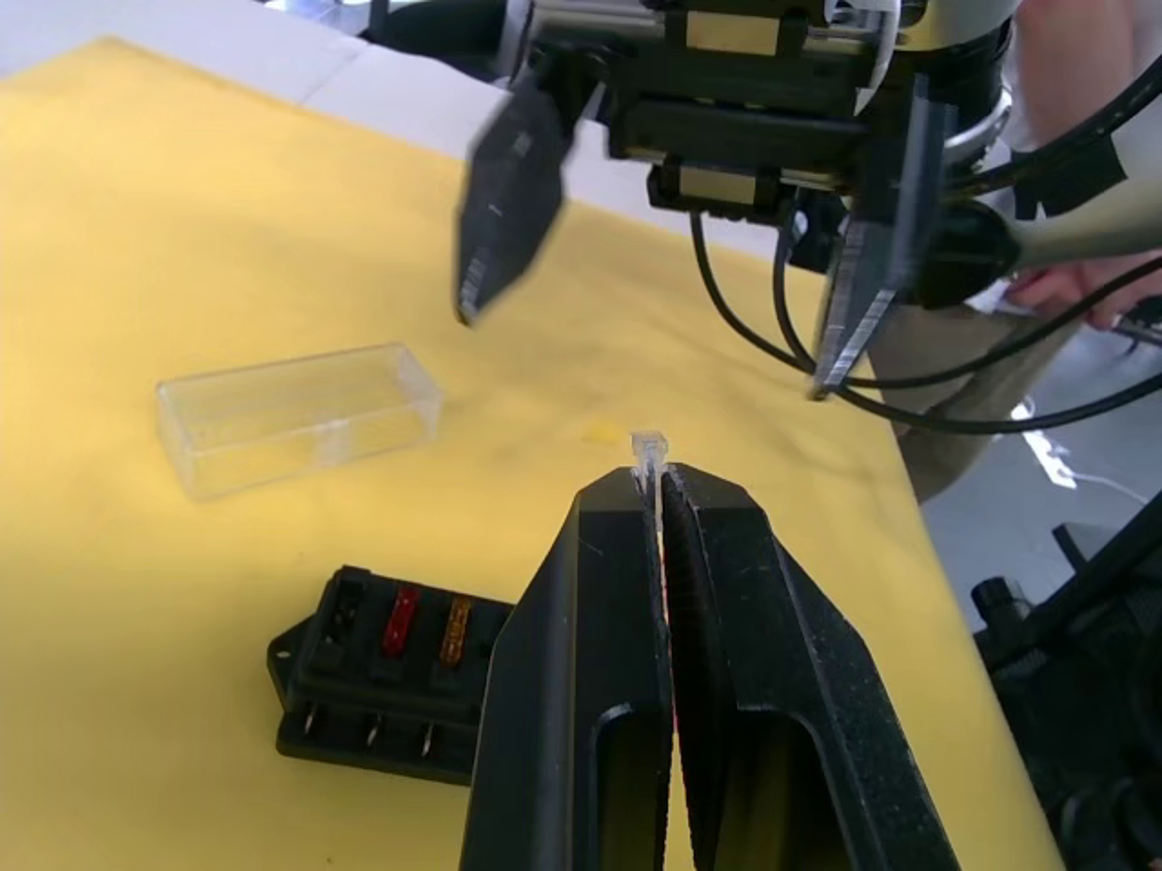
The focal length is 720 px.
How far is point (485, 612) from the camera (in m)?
0.207
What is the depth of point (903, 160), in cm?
14.0
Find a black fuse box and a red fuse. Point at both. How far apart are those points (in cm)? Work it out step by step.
Black fuse box: pixel (382, 675), depth ≈ 18.5 cm
Red fuse: pixel (409, 597), depth ≈ 20.2 cm
Difference in the image plane ≈ 1.7 cm
Depth difference = 20.2 − 18.5 = 1.7 cm
Distance = √(difference in the image plane² + depth difference²) = √(1.7² + 1.7²) = 2.4 cm
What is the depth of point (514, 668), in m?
0.063
